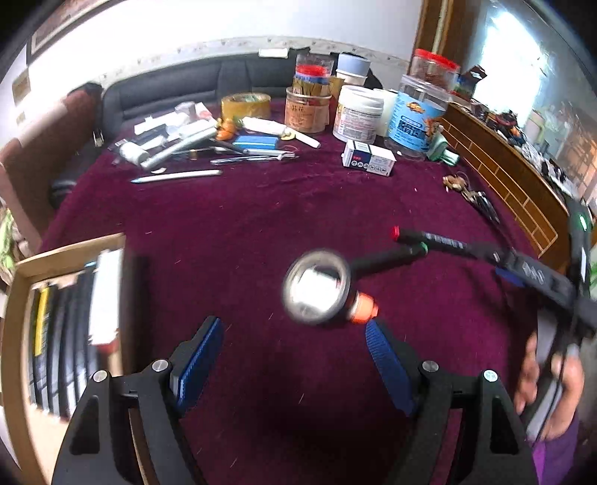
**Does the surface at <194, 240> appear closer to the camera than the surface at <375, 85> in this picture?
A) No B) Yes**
B)

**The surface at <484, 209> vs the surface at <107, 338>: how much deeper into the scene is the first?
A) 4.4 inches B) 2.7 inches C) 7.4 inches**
C)

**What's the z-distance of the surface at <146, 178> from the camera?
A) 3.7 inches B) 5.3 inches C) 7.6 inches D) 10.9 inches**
D)

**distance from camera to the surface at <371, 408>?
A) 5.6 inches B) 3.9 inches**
A)

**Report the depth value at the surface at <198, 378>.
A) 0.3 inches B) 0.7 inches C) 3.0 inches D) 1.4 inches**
C)

